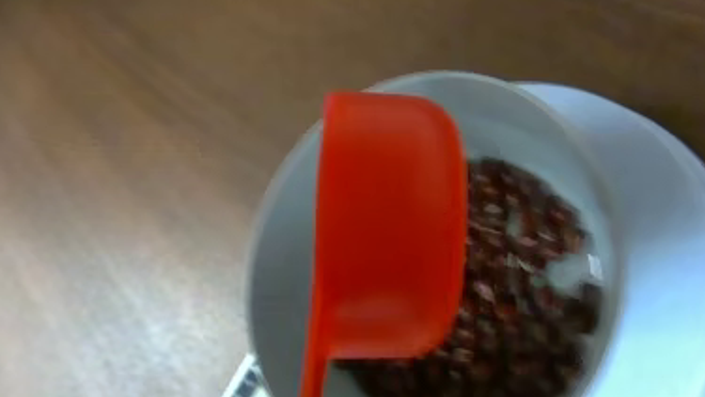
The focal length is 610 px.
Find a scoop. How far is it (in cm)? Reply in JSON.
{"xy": [391, 162], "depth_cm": 9.9}
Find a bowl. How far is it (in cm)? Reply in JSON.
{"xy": [514, 130], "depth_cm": 18.8}
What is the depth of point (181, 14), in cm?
43.1
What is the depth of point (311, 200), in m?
0.22
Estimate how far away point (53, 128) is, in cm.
51.0
